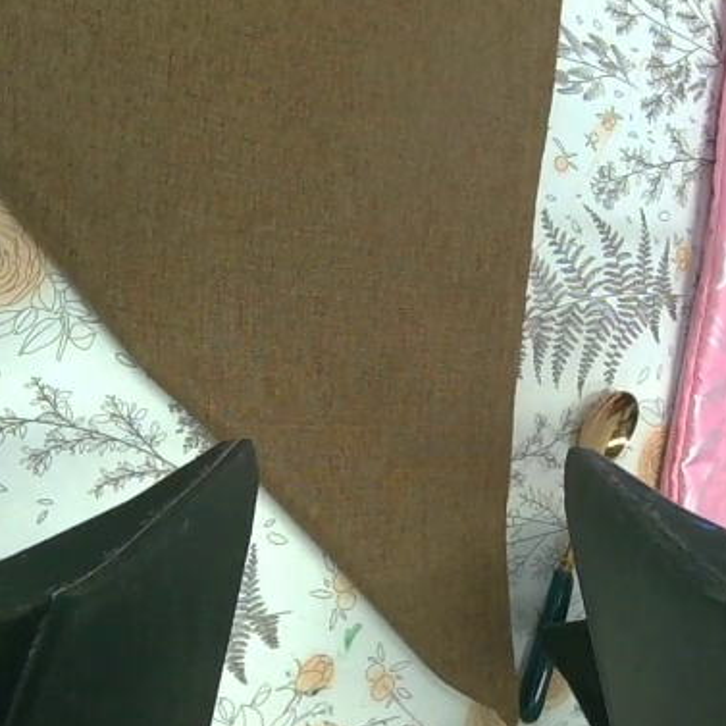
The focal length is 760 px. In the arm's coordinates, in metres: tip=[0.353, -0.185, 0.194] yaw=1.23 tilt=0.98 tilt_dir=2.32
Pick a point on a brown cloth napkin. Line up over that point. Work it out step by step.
Brown cloth napkin: at (264, 114)
Where the gripper would land: (164, 398)
Gap right in the image ~ 0.040 m
Gap up in the image ~ 0.112 m
Image right, in the arm's axes = (cos(yaw), sin(yaw)) = (cos(1.23), sin(1.23)) = (0.334, 0.942)
Image up, in the arm's axes = (-sin(yaw), cos(yaw)) = (-0.942, 0.334)
Move = gap right * image right + gap up * image up = 0.040 * (0.334, 0.942) + 0.112 * (-0.942, 0.334) = (-0.092, 0.075) m
New position = tip + move = (0.353, -0.185) + (-0.092, 0.075) = (0.261, -0.110) m
Length of the move = sqrt((-0.092)**2 + 0.075**2) = 0.119 m
Lined up before moving (within 0.02 m)? 0.119 >= 0.02, so no
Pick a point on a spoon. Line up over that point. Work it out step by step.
Spoon: at (607, 430)
Where the gripper would land: (164, 398)
Gap right in the image ~ 0.236 m
Gap up in the image ~ -0.029 m
Image right, in the arm's axes = (cos(yaw), sin(yaw)) = (cos(1.23), sin(1.23)) = (0.334, 0.942)
Image up, in the arm's axes = (-sin(yaw), cos(yaw)) = (-0.942, 0.334)
Move = gap right * image right + gap up * image up = 0.236 * (0.334, 0.942) + (-0.029) * (-0.942, 0.334) = (0.106, 0.213) m
New position = tip + move = (0.353, -0.185) + (0.106, 0.213) = (0.459, 0.028) m
Length of the move = sqrt(0.106**2 + 0.213**2) = 0.238 m
Lined up before moving (within 0.02 m)? 0.238 >= 0.02, so no
